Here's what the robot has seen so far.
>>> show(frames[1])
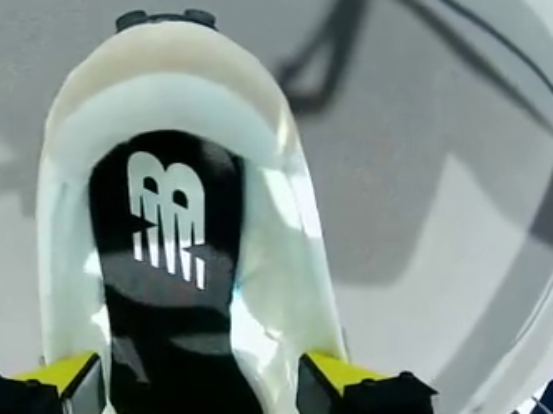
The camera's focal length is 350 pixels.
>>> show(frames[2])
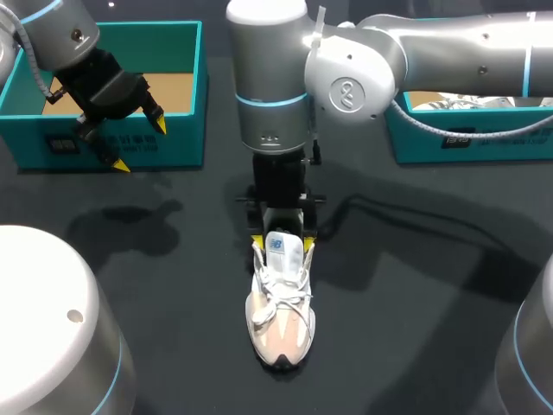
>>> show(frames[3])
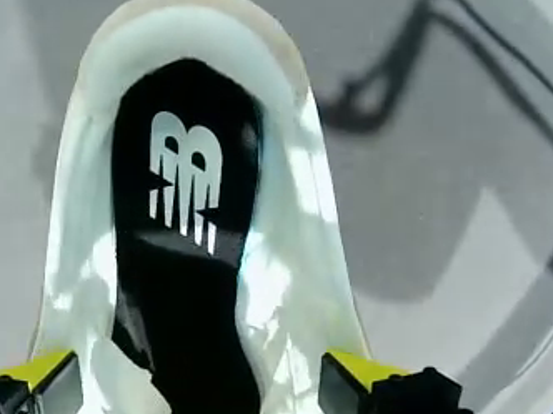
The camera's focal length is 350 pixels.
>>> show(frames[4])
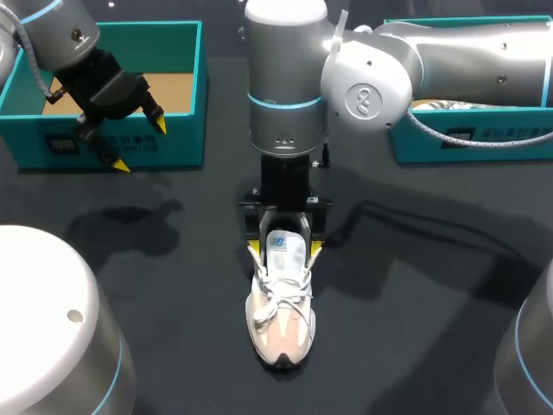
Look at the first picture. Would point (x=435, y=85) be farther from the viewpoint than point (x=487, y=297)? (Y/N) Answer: N.
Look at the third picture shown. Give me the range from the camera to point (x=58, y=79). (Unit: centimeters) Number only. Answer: 15.1
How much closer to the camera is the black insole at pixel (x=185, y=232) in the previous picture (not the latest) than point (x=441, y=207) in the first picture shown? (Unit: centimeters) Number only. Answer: 8.5
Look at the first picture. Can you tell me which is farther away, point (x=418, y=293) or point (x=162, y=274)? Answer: point (x=418, y=293)
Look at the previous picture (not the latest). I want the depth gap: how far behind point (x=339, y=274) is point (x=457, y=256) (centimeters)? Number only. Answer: 12.4
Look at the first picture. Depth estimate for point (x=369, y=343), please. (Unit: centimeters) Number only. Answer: 23.6
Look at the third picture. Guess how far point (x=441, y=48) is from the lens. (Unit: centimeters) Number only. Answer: 19.3
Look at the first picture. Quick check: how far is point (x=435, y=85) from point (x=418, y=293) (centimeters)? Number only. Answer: 14.3
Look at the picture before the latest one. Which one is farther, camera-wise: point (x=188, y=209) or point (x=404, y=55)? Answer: point (x=404, y=55)
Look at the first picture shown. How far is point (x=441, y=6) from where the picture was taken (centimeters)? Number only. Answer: 19.7
